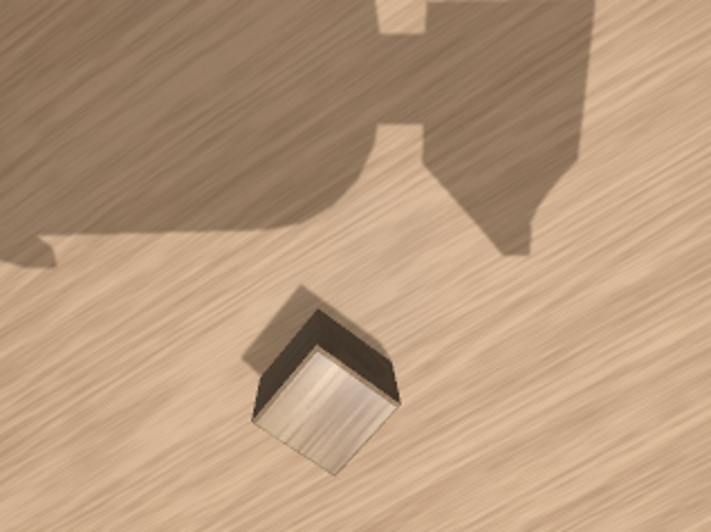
(1) Using depth, how far is the cube located at (326, 393) from the point at (93, 299)?
Solution: 0.074m
(2) Which one is more in the foreground, the point at (59, 21) or the point at (395, 512)?
Solution: the point at (59, 21)
(3) So how far away from us is the point at (247, 30) in this picture?
Solution: 0.175m
